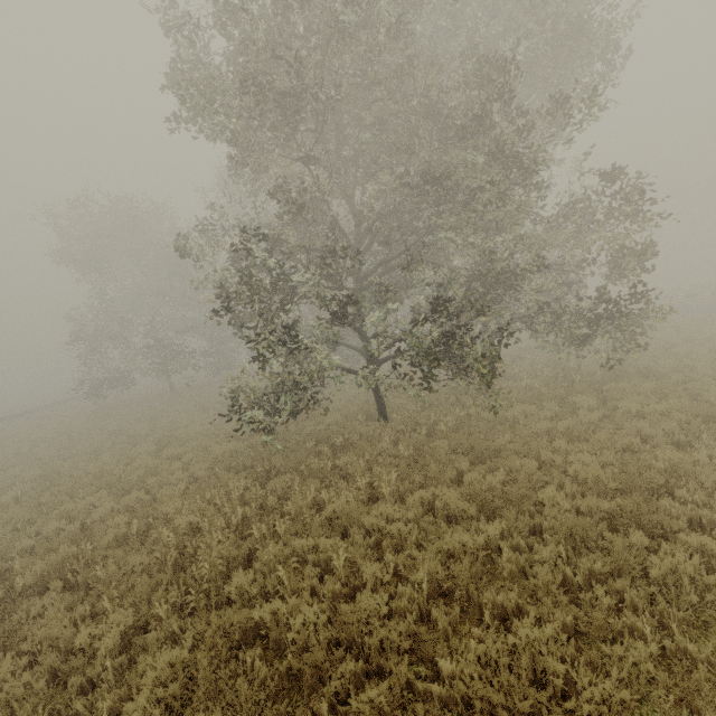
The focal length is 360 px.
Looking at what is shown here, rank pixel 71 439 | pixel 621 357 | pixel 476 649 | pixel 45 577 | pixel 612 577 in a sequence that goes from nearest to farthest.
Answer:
pixel 476 649 → pixel 612 577 → pixel 45 577 → pixel 621 357 → pixel 71 439

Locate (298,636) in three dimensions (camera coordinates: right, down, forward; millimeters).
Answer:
(-799, 3713, 4781)

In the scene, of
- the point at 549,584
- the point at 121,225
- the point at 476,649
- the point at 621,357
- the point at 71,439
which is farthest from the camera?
the point at 121,225

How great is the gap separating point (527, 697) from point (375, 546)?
3458 millimetres

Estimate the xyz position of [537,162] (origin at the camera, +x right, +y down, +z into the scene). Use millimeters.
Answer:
(4612, -5014, 9195)

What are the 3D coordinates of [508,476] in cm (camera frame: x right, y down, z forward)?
(352, 276, 838)

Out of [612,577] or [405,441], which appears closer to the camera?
[612,577]

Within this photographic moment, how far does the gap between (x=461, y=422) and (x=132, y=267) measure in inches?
1331

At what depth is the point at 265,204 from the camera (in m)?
15.1

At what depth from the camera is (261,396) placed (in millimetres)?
10836

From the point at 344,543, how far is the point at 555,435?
655 cm

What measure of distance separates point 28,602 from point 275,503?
15.1ft

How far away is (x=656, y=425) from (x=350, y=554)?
26.3ft

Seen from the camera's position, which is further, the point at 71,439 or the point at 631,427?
the point at 71,439

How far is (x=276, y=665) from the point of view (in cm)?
441

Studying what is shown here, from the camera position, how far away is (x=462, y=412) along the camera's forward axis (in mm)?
12008

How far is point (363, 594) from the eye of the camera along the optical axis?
5203 millimetres

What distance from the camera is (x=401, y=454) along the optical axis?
32.0 feet

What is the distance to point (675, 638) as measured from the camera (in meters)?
4.01

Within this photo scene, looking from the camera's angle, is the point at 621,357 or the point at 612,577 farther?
the point at 621,357

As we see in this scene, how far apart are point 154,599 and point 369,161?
12.9 m

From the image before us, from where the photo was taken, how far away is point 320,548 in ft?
20.8
